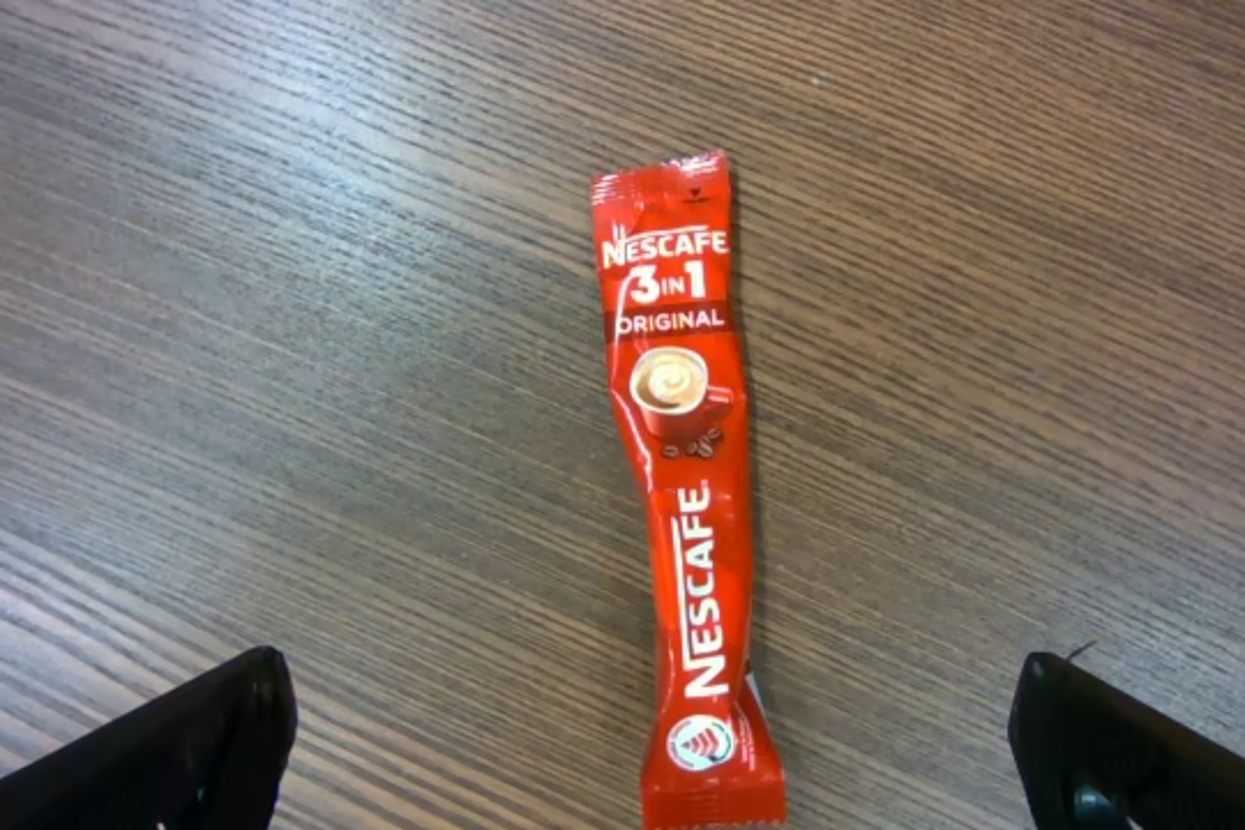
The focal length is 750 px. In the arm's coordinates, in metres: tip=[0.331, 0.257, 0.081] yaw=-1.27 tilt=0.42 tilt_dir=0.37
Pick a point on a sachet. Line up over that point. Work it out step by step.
Sachet: at (676, 499)
Going straight down, the gripper lands at: (662, 565)
Error right in the picture ≈ 0.003 m
Error up in the picture ≈ 0.015 m
Picture right, in the arm's axes = (cos(yaw), sin(yaw)) = (cos(-1.27), sin(-1.27)) = (0.296, -0.955)
Picture up, in the arm's axes = (-sin(yaw), cos(yaw)) = (0.955, 0.296)
Move = error right * picture right + error up * picture up = 0.003 * (0.296, -0.955) + 0.015 * (0.955, 0.296) = (0.015, 0.002) m
New position = tip + move = (0.331, 0.257) + (0.015, 0.002) = (0.346, 0.259) m
Distance to move = sqrt(0.015^2 + 0.002^2) = 0.015 m
Lined up already (within 0.02 m)? 0.015 < 0.02, so yes
